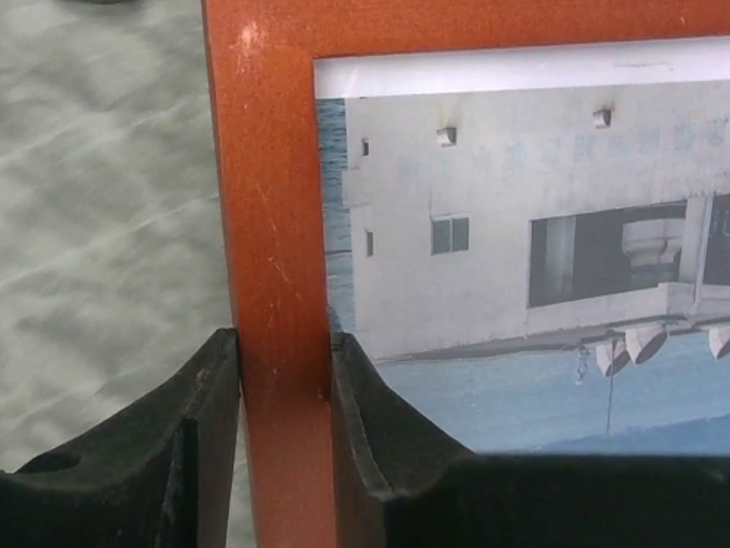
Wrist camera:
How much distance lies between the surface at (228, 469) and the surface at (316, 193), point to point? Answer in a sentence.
The surface at (316, 193) lies at a distance from the surface at (228, 469) of about 5.8 centimetres.
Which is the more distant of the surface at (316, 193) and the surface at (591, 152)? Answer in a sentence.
Seen from the camera, of the surface at (316, 193) and the surface at (591, 152) the further one is the surface at (591, 152).
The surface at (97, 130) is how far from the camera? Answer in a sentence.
The surface at (97, 130) lies at roughly 15.1 centimetres from the camera.
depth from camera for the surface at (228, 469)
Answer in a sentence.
From where the picture was taken, the surface at (228, 469) is about 12.0 centimetres away.
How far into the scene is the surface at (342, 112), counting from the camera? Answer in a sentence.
The camera sees the surface at (342, 112) at a depth of 13.4 centimetres.
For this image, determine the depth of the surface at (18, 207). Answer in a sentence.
In this image, the depth of the surface at (18, 207) is roughly 15.1 centimetres.
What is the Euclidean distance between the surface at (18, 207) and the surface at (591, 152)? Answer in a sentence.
The Euclidean distance from the surface at (18, 207) to the surface at (591, 152) measures 14.1 centimetres.
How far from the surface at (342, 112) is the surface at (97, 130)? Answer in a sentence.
Measured point to point, the surface at (97, 130) and the surface at (342, 112) are 6.3 centimetres apart.
